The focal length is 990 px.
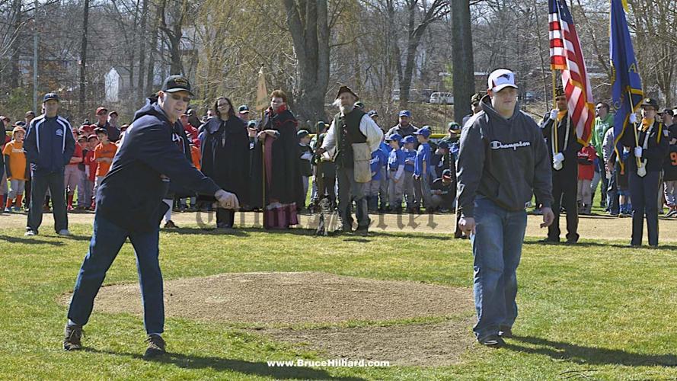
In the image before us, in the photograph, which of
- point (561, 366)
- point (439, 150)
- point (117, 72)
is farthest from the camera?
point (117, 72)

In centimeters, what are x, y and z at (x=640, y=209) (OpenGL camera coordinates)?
(422, -26, -1383)

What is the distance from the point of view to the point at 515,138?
25.0 ft

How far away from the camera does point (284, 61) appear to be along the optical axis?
34375mm

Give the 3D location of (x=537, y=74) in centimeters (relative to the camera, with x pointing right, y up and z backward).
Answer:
(1330, 777, -6606)

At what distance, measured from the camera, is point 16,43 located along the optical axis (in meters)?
50.2

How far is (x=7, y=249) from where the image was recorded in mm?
13320

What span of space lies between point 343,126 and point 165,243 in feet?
10.5

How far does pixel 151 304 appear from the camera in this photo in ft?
23.7

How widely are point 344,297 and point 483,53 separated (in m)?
67.5

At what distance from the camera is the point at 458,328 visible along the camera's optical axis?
841 centimetres

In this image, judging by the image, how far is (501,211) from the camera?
768 centimetres

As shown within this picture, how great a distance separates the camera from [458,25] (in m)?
23.1

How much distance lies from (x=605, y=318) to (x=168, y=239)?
7.61 m

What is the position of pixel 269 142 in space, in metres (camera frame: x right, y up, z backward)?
(-1.12, 0.77, -16.06)

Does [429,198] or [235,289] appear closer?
[235,289]

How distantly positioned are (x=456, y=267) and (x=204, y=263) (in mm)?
3093

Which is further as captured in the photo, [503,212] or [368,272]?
[368,272]

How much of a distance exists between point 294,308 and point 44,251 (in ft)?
17.3

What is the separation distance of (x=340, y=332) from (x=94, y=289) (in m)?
2.09

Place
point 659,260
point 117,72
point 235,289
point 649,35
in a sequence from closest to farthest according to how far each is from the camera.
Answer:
point 235,289 → point 659,260 → point 649,35 → point 117,72

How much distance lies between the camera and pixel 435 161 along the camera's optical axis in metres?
20.3

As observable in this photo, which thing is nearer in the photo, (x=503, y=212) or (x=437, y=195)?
(x=503, y=212)
